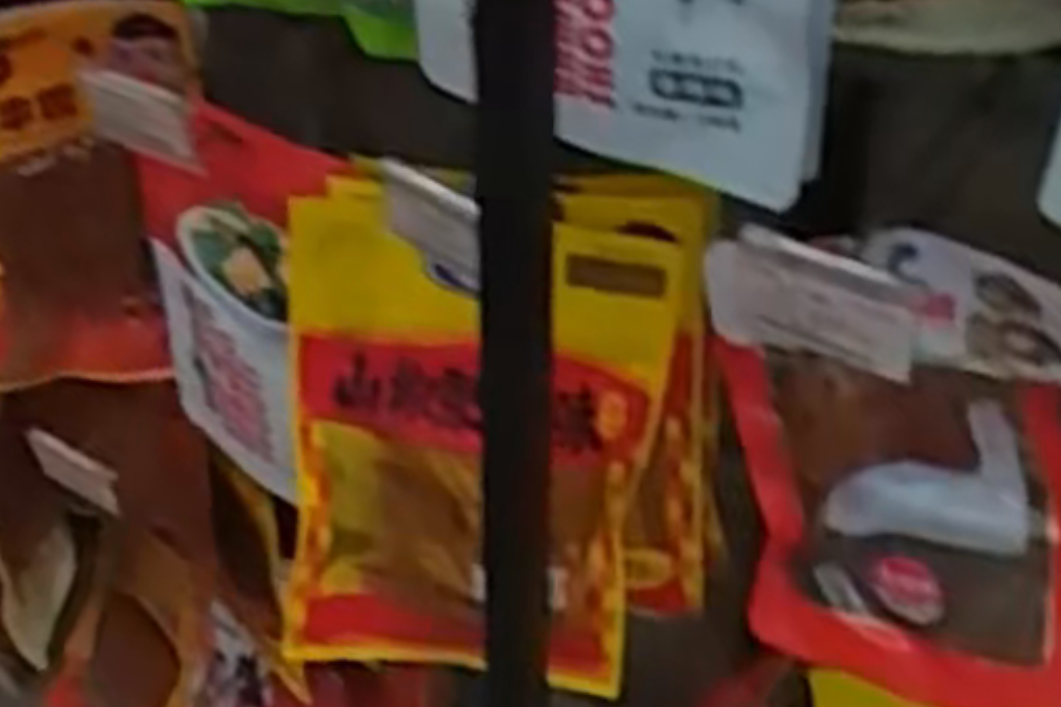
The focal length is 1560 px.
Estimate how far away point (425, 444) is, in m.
0.71
